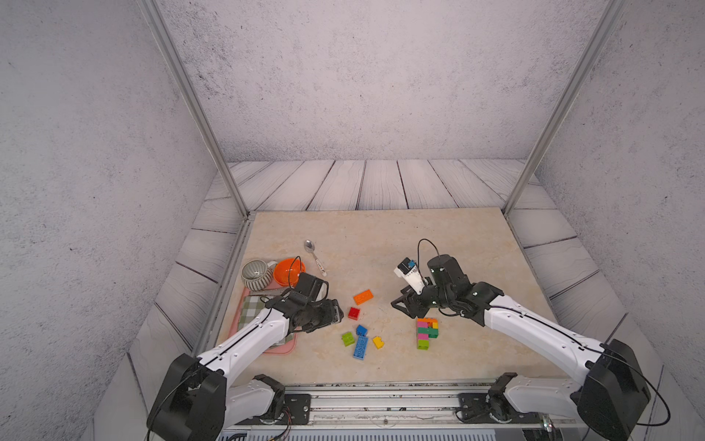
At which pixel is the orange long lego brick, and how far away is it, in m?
(367, 295), 0.968 m
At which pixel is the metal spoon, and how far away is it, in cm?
(309, 244), 109.5 cm
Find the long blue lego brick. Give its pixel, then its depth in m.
(361, 343), 0.847 m
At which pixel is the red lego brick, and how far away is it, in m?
(354, 313), 0.913 m
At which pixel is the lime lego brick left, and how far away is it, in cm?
(348, 339), 85.9 cm
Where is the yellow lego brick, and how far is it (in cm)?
(379, 344), 85.6 cm
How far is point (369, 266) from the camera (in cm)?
105.2
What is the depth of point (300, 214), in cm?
125.1
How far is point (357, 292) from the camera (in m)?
0.988
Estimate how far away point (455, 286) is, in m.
0.621
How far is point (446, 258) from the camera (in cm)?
64.4
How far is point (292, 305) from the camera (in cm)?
62.1
